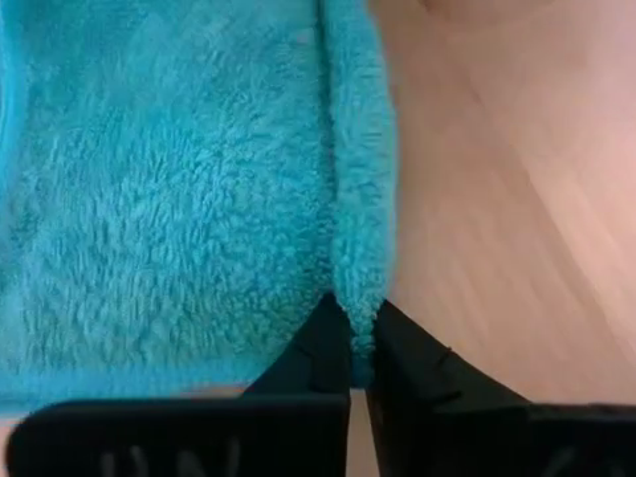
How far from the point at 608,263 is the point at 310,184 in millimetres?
80

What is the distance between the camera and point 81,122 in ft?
0.501

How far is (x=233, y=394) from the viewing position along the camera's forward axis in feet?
0.369

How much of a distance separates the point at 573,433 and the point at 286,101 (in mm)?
125

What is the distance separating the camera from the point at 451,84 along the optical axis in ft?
0.443

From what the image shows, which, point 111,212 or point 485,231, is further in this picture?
point 111,212

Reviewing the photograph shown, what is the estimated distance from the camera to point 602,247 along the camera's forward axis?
4.15 inches

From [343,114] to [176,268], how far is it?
0.068 m

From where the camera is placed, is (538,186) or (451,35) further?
(451,35)

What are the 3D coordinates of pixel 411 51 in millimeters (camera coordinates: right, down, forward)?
(31, -63, 144)

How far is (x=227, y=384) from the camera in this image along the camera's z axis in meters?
0.114

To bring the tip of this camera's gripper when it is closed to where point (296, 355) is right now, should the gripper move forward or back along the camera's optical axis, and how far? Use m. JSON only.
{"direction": "back", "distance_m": 0.038}

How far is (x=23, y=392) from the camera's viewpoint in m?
0.125

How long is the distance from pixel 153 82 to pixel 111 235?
0.189 feet

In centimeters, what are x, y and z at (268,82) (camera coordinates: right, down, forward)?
(-1.7, -5.2, 14.3)

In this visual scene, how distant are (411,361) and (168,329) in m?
0.078

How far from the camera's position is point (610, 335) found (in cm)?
9.7

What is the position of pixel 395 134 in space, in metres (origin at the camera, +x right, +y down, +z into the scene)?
(0.023, -0.031, 0.129)

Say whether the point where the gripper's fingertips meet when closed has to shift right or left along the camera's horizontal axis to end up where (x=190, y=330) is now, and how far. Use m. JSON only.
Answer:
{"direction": "left", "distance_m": 0.047}

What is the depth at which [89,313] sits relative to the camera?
128 mm

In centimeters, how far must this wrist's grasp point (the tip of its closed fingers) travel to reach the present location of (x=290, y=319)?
1.9

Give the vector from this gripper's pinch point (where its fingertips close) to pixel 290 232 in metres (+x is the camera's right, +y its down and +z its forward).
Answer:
(-0.019, -0.022, 0.014)

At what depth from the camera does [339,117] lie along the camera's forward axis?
0.428 feet
